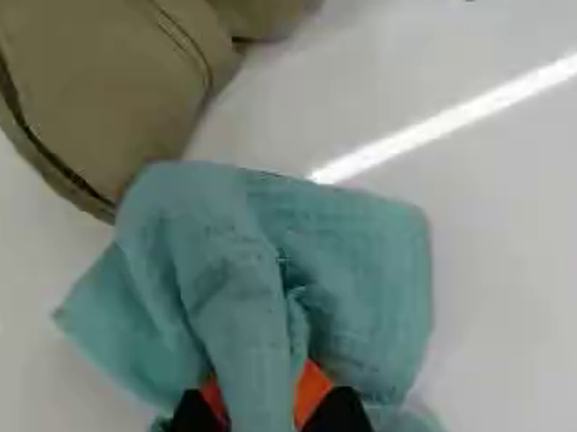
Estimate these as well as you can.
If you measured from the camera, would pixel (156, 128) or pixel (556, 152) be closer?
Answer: pixel (156, 128)
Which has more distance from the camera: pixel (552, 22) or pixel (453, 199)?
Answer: pixel (552, 22)
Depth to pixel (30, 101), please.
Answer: 8.9 inches
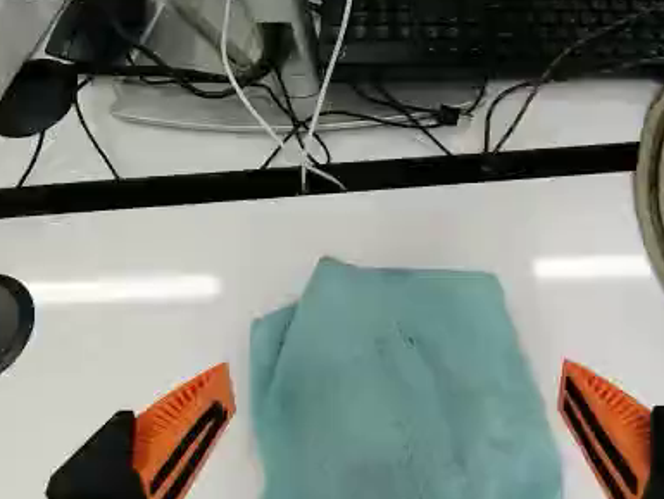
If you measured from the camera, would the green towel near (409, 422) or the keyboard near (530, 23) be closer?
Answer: the green towel
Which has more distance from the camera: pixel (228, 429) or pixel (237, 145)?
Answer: pixel (237, 145)
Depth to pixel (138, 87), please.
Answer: 16.3 inches
